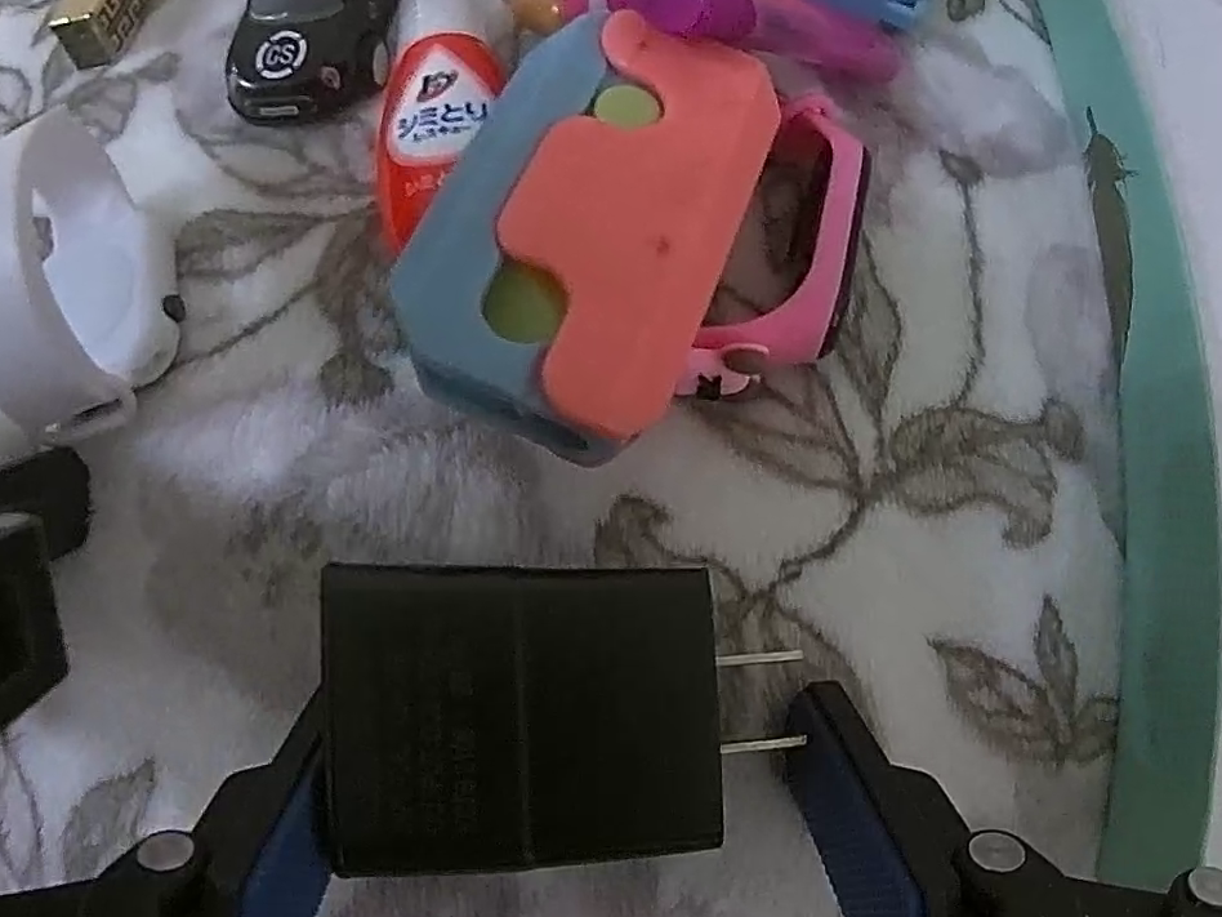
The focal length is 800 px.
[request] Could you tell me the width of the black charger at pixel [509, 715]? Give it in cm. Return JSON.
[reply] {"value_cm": 4.9}
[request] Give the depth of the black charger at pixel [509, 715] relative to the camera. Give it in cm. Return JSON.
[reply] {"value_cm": 9.4}
